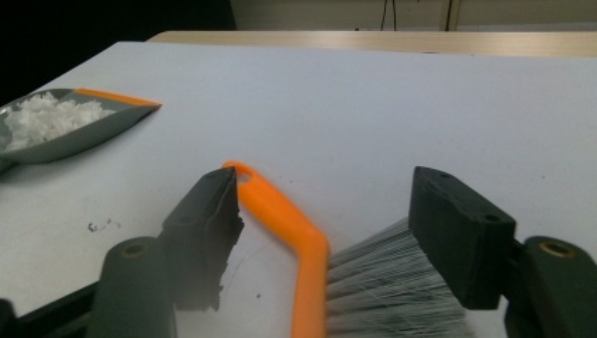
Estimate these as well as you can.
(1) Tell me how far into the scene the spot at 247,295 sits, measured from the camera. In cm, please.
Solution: 17.3
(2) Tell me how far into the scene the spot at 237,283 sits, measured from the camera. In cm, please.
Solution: 17.9
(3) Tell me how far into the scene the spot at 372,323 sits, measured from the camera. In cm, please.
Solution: 15.1
